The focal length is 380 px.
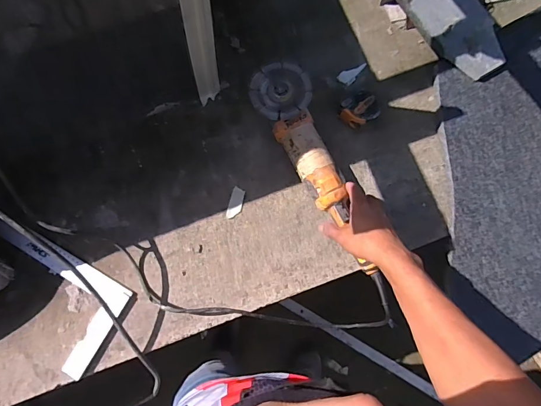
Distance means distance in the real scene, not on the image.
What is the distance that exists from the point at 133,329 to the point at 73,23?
665mm

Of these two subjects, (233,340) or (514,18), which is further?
(233,340)

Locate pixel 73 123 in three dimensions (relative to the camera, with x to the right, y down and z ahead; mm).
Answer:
(-383, -154, 697)

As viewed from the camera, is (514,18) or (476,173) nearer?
(476,173)

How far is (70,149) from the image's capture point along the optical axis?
69.9 centimetres

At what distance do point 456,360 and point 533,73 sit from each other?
0.655 meters

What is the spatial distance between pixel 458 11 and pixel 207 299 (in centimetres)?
74.3

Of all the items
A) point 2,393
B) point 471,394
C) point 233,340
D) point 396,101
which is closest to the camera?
point 471,394

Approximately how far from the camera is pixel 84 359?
0.622m

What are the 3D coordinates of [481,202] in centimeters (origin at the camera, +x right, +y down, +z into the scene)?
(37.6, -0.1, 71.7)

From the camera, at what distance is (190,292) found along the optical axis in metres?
0.669

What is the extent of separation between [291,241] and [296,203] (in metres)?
0.072

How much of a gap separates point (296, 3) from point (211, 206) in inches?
19.58

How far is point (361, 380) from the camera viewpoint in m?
1.382

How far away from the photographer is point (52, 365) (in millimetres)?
627

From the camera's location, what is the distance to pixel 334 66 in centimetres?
79.0

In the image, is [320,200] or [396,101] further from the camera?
[396,101]

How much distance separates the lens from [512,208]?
719 mm

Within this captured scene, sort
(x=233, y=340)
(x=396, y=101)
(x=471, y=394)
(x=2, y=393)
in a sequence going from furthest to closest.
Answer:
(x=233, y=340), (x=396, y=101), (x=2, y=393), (x=471, y=394)

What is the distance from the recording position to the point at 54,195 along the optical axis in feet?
2.243

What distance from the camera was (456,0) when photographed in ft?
2.588

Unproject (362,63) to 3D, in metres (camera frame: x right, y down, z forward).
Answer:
(0.188, -0.288, 0.801)

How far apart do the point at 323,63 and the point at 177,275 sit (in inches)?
20.33
